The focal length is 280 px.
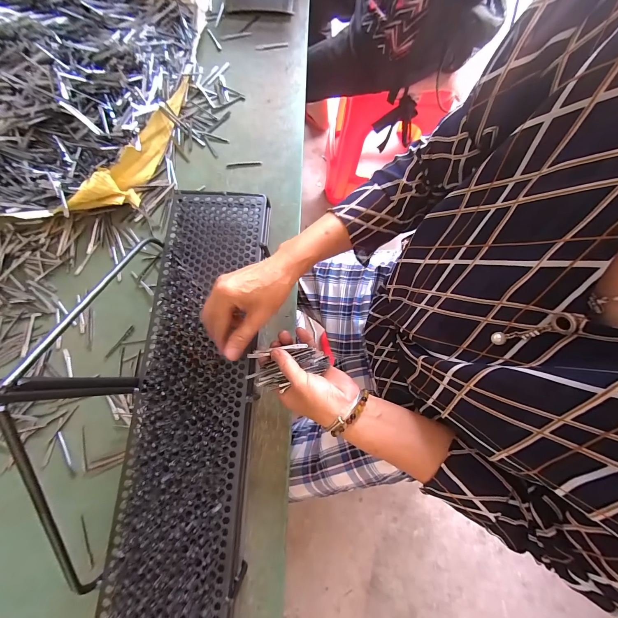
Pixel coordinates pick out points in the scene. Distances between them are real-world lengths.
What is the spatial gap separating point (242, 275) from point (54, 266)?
1.365ft

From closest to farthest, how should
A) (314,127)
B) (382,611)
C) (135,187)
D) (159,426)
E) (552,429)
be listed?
(552,429) < (159,426) < (135,187) < (382,611) < (314,127)

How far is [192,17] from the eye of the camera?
61.5cm

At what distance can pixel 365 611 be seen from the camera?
88.2 centimetres

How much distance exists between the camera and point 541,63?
0.187 metres

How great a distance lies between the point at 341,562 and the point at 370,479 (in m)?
0.704

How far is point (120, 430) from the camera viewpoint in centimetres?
42.3

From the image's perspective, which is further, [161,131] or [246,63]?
[246,63]

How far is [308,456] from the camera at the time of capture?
49.5cm

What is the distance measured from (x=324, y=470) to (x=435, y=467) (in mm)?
252

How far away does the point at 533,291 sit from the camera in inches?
7.69

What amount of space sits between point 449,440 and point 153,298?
1.544 feet

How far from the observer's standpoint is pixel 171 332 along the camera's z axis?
0.375 meters

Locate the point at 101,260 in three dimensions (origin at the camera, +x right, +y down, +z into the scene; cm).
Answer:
(-36.6, -8.6, 49.4)

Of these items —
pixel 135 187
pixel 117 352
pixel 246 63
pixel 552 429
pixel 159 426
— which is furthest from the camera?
pixel 246 63

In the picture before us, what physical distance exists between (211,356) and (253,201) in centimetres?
24.2

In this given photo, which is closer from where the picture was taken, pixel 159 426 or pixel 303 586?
pixel 159 426

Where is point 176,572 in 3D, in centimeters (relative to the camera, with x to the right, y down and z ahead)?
(-14.7, 29.2, 31.0)

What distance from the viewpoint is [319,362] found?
0.347m

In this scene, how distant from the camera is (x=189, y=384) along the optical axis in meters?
0.359

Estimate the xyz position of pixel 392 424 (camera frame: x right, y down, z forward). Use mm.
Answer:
(90, 124, 302)

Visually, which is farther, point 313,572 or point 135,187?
point 313,572

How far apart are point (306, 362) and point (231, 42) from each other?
736 millimetres
